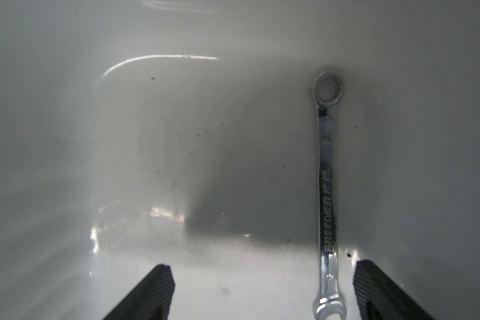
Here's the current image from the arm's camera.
Query: Please say distance from gripper finger tip until the wrench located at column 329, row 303. (Unit: centimetres)
Result: roughly 5.7 centimeters
